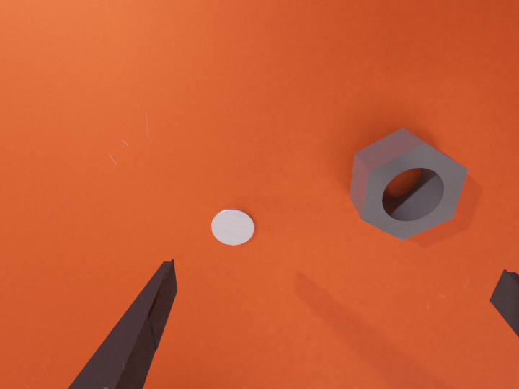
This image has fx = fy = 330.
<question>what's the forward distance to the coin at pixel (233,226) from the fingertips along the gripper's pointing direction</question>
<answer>about 4.7 centimetres</answer>
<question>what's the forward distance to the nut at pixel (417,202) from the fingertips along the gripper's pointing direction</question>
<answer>about 4.2 centimetres</answer>
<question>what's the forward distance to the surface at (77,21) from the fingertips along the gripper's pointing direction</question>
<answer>about 4.7 centimetres</answer>
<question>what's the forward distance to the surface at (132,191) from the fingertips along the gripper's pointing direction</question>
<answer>about 4.7 centimetres</answer>
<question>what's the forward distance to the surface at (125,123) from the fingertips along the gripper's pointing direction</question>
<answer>about 4.7 centimetres</answer>
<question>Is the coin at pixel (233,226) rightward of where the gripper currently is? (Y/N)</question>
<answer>N</answer>
